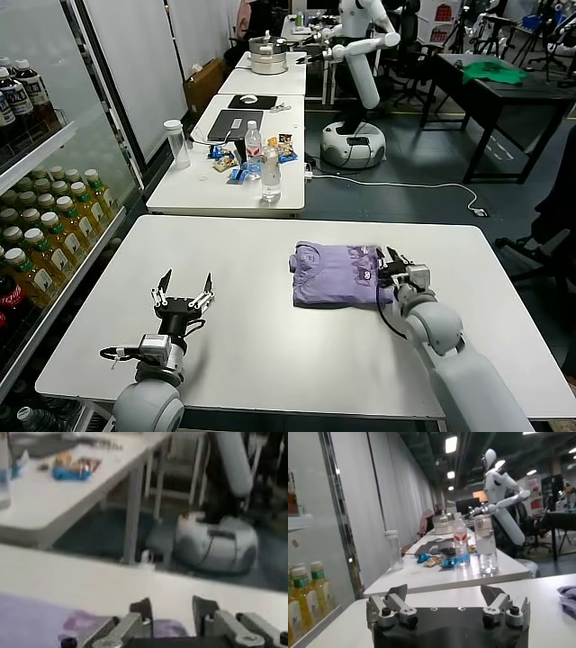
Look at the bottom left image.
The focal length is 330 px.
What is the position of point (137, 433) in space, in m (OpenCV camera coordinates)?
(-0.037, -0.658, 2.115)

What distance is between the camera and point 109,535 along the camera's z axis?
8.552 ft

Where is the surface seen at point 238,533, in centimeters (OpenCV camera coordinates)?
(61.8, -3.9, 212.5)

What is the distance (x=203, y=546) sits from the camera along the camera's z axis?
2.045 m

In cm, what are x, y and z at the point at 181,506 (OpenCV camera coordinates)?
(40.6, -34.4, 347.9)

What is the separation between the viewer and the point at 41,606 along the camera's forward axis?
1.137ft

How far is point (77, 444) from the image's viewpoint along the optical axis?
135.3 centimetres

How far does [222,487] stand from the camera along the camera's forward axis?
97.99 inches

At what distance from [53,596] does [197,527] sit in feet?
6.076

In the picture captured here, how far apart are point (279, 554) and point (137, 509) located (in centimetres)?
144.0

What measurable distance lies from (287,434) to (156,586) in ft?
11.573

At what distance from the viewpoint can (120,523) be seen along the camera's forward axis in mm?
2838

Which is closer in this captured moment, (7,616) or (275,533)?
(7,616)

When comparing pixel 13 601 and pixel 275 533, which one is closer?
pixel 13 601

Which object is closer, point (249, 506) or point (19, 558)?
point (19, 558)

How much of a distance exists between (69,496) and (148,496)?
2.962m

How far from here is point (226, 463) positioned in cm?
200.8

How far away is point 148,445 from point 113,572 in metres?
1.328

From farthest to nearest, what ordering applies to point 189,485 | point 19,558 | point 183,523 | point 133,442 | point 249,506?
point 189,485, point 249,506, point 183,523, point 133,442, point 19,558

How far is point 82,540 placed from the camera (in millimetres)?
2441

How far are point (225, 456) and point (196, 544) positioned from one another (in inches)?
21.91

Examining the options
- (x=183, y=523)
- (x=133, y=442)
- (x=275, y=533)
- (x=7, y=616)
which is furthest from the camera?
(x=275, y=533)

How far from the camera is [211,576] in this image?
2082 mm
